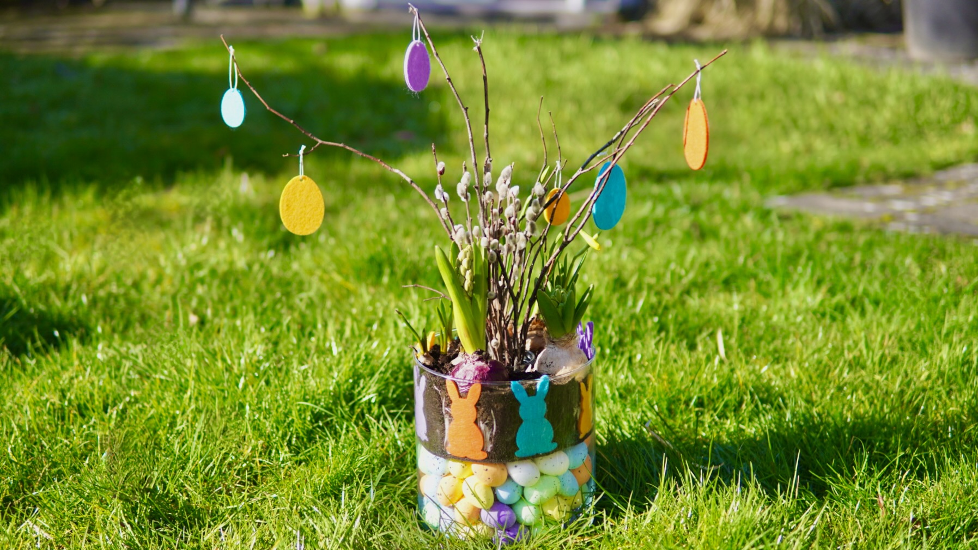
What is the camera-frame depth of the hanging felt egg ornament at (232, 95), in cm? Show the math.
Opposite edges: (228, 47), (243, 122)
Actual size across the view ~ 6.8 cm
Size in pixels = sqrt((243 - 228)**2 + (122 - 47)**2) = 76 px
Focal length ~ 1990 px
Distance from the camera = focal length * actual size / size in pixels = 1990 * 6.8 / 76 = 178.1 cm
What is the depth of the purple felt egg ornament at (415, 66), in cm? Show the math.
Opposite edges: (417, 40), (417, 92)
Actual size across the view ~ 4.7 cm
Size in pixels = 92 - 40 = 52 px
Distance from the camera = focal length * actual size / size in pixels = 1990 * 4.7 / 52 = 179.9 cm
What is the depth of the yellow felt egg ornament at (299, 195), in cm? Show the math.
Opposite edges: (303, 145), (298, 235)
Actual size across the view ~ 8.2 cm
Size in pixels = sqrt((303 - 298)**2 + (235 - 145)**2) = 90 px
Distance from the camera = focal length * actual size / size in pixels = 1990 * 8.2 / 90 = 181.3 cm
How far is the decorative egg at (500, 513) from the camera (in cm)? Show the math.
Opposite edges: (480, 515), (516, 515)
Actual size across the view ~ 3.3 cm
Size in pixels = 516 - 480 = 36 px
Distance from the camera = focal length * actual size / size in pixels = 1990 * 3.3 / 36 = 182.4 cm
